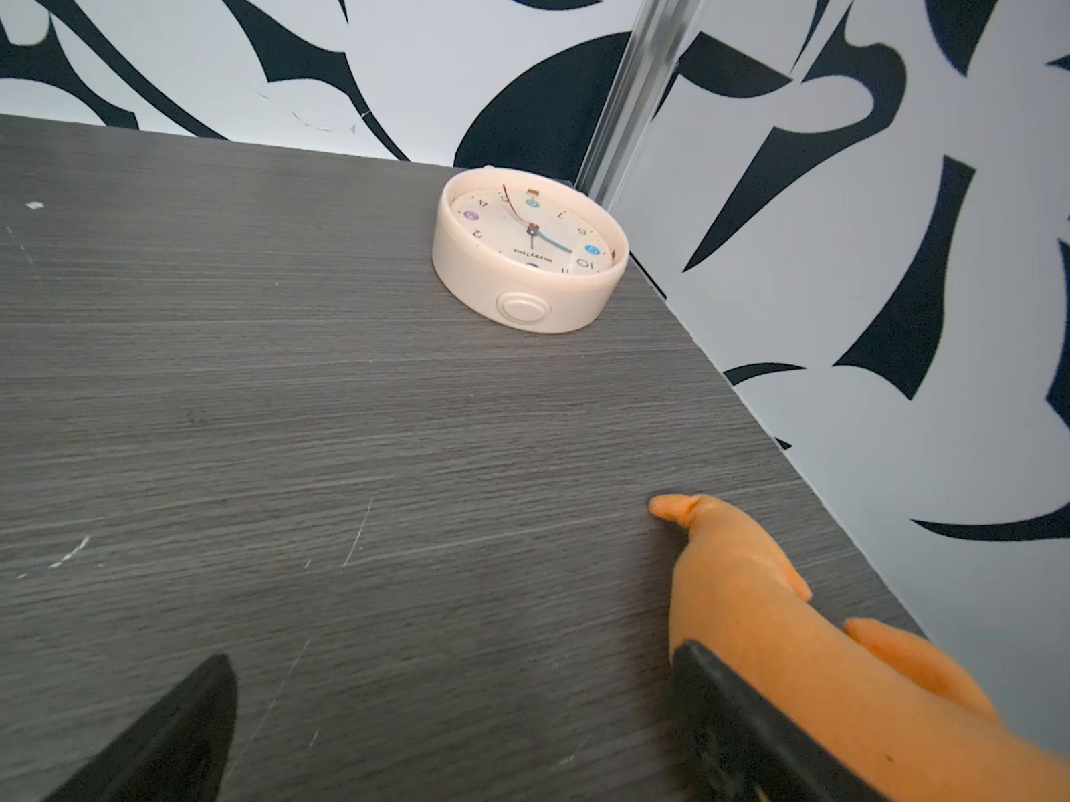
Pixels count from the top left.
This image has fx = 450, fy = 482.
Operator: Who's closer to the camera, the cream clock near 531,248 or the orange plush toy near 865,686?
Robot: The orange plush toy
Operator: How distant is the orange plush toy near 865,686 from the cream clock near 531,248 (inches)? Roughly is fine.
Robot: 9in
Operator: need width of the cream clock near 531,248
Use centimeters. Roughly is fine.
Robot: 11cm
